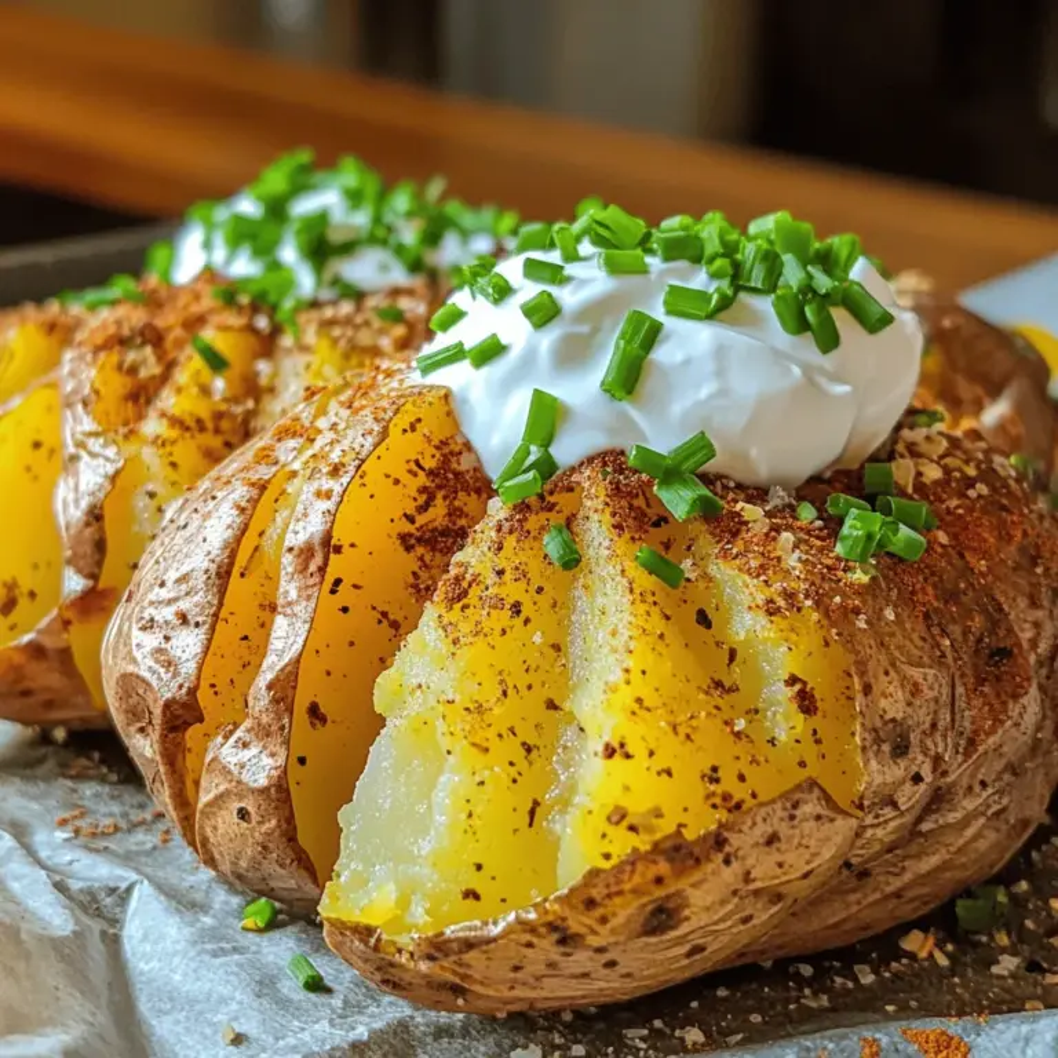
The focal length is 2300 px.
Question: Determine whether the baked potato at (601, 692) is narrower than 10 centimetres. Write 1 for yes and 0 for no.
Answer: 1

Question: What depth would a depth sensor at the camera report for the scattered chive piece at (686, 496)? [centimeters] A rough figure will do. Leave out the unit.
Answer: 27

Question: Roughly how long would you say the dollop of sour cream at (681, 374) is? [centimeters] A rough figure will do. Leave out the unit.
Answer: 6

